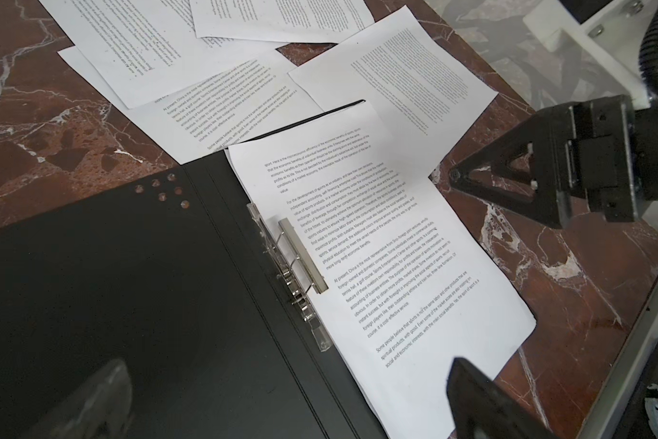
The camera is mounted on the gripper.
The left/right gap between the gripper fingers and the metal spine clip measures 1.4 cm right.
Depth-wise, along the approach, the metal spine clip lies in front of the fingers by 16.8 cm.
